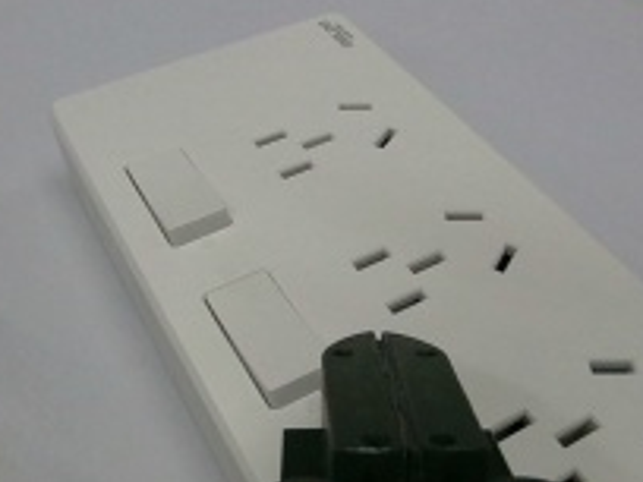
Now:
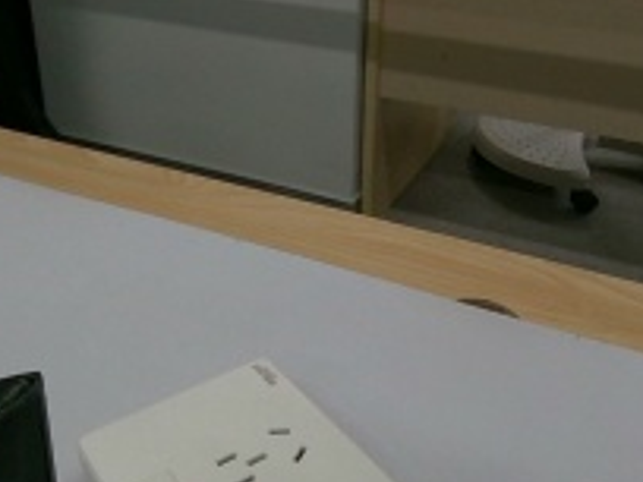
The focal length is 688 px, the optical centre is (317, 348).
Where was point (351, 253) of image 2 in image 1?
out of view
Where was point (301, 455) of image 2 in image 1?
[387, 139]
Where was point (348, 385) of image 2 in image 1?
[455, 78]
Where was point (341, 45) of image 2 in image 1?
out of view
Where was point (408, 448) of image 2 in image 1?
[542, 164]
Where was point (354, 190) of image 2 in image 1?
out of view
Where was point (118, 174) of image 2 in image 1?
out of view
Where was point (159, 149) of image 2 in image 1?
out of view
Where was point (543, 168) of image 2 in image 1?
out of view
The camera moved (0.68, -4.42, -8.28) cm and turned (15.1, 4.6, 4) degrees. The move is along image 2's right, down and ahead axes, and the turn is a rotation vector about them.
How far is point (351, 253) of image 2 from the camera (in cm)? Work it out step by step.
In image 1: out of view, so can't triangulate
Estimated depth ≈ 43.6 cm
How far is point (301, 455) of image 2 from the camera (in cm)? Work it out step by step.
In image 1: (387, 139)
Lens distortion: small
With the camera's turn undone = (387, 139) rotated by (-15.1, -4.6, -4) degrees = (322, 325)
Shift in y = 325 - 455 = -130 px
Pixels from centre = 325 - 348 = -23 px
Depth = (focal length · move down - pixels from centre · move ahead) / shift = (688 · (-4.42) - (-23) · (-8.28)) / (-130) = (-3040.96 - 190.44) / (-130) = -3231.4 / (-130) = 24.9 cm
